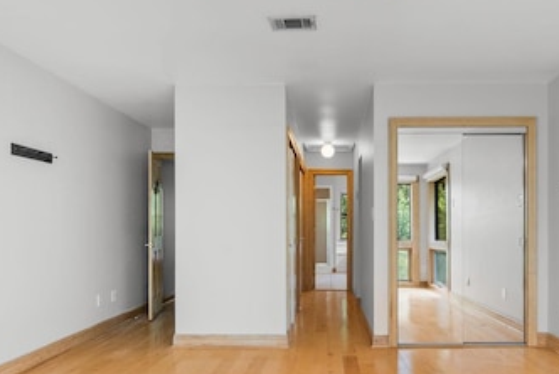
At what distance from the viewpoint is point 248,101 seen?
184 inches

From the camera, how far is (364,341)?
4.63 m

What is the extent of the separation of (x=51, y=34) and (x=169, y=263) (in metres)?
4.18

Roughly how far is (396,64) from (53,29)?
2512 mm

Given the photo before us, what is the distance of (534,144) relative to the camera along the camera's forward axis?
4362mm

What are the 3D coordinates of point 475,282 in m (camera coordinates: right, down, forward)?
(2.58, 1.25, 6.18)

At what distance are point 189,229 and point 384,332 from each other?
6.70 feet

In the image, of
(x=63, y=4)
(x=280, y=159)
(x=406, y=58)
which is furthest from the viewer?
(x=280, y=159)

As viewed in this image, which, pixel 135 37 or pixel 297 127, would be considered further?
pixel 297 127

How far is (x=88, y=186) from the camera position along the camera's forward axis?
511cm

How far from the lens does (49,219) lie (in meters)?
4.42

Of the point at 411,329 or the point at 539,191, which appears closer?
the point at 539,191

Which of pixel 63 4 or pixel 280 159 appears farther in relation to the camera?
pixel 280 159

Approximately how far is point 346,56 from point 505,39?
1.17 m

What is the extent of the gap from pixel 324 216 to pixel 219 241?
6494 mm

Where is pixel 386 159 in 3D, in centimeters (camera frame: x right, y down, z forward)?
(100, -25, 453)

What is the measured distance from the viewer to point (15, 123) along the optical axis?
4041 mm

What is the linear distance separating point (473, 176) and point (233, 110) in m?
3.11

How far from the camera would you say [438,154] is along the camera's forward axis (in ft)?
26.1

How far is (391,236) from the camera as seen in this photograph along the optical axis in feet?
14.7

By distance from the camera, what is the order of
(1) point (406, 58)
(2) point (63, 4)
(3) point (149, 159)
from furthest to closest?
(3) point (149, 159), (1) point (406, 58), (2) point (63, 4)

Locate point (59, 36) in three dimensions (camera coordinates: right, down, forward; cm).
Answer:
(-151, -103, 372)

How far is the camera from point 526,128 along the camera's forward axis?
4.43 meters
